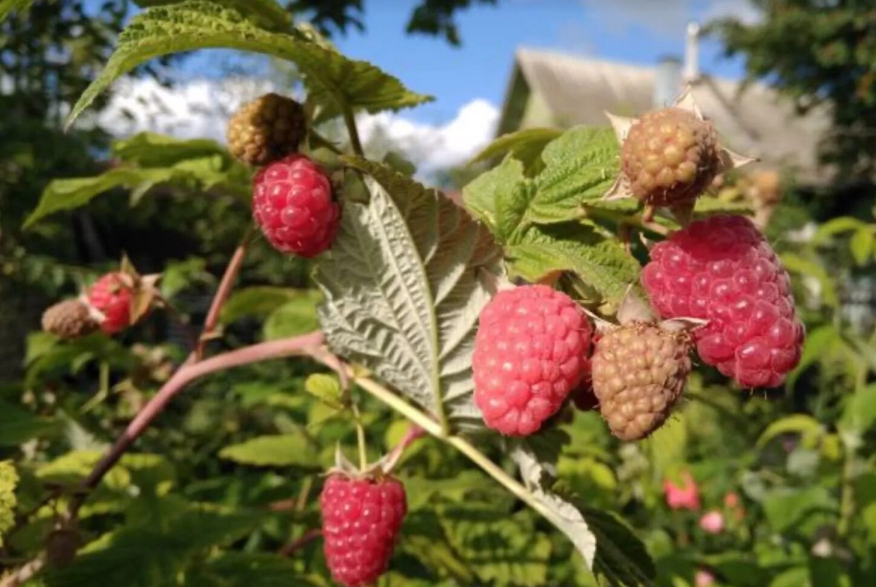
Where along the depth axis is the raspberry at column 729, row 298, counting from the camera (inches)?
8.8 in
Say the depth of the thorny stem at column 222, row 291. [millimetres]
298 mm
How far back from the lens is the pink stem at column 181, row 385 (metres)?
0.282 m
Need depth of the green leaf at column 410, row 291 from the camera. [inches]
9.9 in
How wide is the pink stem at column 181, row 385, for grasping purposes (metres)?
0.003 m
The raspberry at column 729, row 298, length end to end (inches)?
1.0 in
